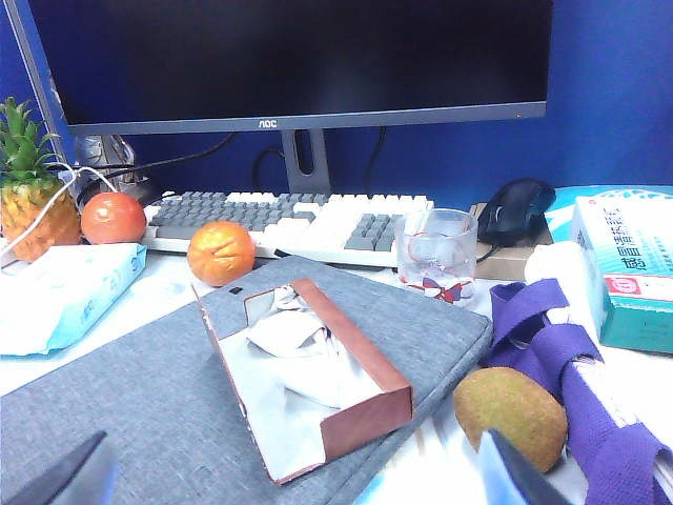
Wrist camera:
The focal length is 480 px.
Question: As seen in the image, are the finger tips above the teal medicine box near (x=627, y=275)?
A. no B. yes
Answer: A

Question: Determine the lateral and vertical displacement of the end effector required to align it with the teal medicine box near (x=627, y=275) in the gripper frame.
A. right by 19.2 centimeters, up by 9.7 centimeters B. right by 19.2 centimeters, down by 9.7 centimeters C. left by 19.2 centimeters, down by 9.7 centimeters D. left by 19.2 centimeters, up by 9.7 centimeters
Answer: B

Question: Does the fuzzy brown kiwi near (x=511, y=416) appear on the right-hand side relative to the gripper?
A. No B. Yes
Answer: B

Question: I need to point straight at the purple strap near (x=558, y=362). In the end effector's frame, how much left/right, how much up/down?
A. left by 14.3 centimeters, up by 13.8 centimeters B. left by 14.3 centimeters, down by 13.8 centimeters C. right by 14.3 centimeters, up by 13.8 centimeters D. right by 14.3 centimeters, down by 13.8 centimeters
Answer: D

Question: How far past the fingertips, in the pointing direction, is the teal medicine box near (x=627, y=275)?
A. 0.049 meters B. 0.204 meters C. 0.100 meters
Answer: B

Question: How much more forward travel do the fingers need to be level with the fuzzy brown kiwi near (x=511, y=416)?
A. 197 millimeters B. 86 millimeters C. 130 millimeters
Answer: C

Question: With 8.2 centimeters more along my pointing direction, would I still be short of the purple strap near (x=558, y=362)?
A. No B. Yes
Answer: B

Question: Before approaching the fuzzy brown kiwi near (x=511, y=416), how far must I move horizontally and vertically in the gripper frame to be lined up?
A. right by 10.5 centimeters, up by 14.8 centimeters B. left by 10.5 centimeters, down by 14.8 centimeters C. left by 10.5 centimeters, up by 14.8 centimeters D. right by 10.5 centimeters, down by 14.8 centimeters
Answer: D

